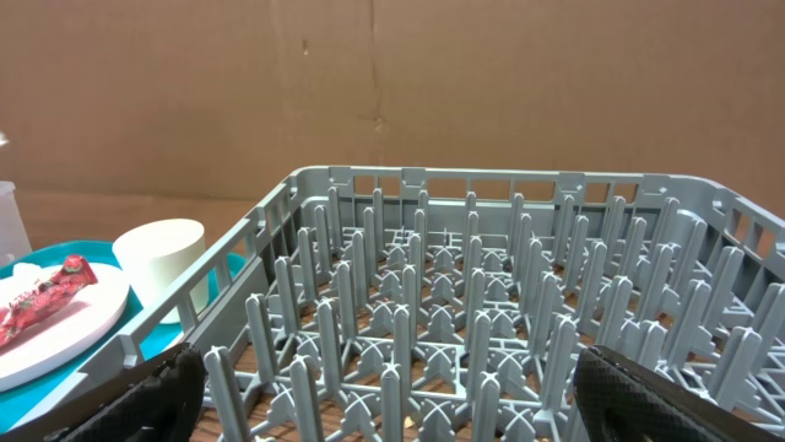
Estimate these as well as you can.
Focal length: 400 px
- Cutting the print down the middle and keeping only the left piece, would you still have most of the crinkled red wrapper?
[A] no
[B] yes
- B
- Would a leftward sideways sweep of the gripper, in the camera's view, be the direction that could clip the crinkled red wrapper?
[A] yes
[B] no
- A
